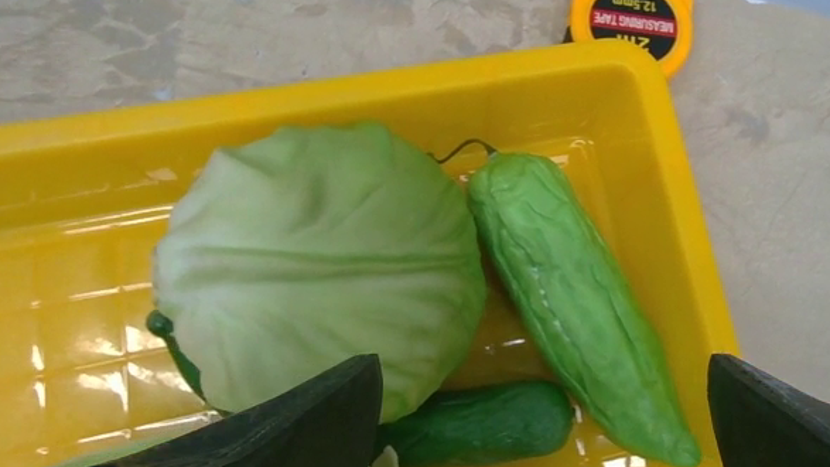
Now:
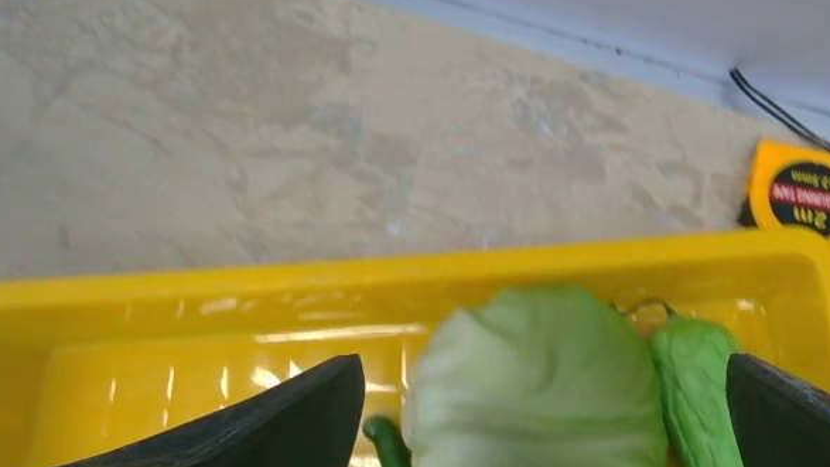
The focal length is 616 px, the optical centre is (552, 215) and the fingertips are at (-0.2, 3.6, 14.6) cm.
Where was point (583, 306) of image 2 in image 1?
[369, 136]
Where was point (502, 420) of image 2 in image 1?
[256, 263]
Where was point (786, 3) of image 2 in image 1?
out of view
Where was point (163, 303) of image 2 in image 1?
out of view
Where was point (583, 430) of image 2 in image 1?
[357, 269]
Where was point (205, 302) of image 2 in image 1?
out of view
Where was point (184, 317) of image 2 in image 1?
out of view
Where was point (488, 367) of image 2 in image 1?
[240, 204]
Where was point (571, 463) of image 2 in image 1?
[344, 305]
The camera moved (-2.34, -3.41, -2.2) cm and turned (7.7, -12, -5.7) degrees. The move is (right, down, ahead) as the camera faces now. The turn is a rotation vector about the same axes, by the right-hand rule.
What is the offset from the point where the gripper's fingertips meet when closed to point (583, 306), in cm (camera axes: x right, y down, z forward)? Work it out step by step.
In image 1: (369, 136)
Lens distortion: small
Without the rotation = (369, 136) rotated by (-7.7, 12, 5.7) degrees = (508, 210)
Shift in y = 210 - 306 = -96 px
Pixels from centre = 210 - 215 = -5 px
Depth = (focal length × move down - pixels from centre × move ahead) / shift = (616 × (-3.41) - (-5) × (-2.2)) / (-96) = (-2100.56 - 11) / (-96) = -2111.56 / (-96) = 22.0 cm
Right of the camera = (x - centre x) × depth / focal length = (583 - 552) × 22.0 / 616 = 1.1 cm
Down from the camera = (y - centre y) × depth / focal length = (306 - 215) × 22.0 / 616 = 3.2 cm
Offset = (right, down, depth) - fingertips = (1.1, 3.2, 22.0) - (-0.2, 3.6, 14.6) = (1.3, -0.4, 7.4) cm
Between the fingers? no
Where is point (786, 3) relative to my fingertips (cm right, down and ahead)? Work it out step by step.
In image 1: out of view, so can't triangulate
Depth ≈ 28.6 cm
Right of the camera = (x - centre x) × depth / focal length = (786 - 552) × 28.6 / 616 = 10.9 cm
Down from the camera = (y - centre y) × depth / focal length = (3 - 215) × 28.6 / 616 = -9.8 cm
Offset = (right, down, depth) - fingertips = (10.9, -9.8, 28.6) - (-0.2, 3.6, 14.6) = (11.1, -13.4, 14.0) cm
Between the fingers? no
